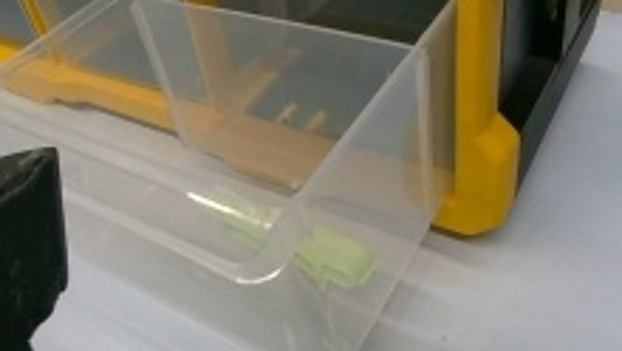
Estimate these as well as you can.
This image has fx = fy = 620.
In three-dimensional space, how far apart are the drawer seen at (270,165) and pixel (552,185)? around 11.8 cm
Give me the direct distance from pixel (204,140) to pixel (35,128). around 10.3 cm
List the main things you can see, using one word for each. drawer, cabinet, gripper, table
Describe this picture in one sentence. A clear plastic drawer is pulled out of a yellow and black cabinet on a pale surface, with a light green object showing through its clear plastic.
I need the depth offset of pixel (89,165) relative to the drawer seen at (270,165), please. around -10.6 cm
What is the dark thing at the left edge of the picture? a black gripper finger
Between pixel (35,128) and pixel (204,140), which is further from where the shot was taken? pixel (204,140)
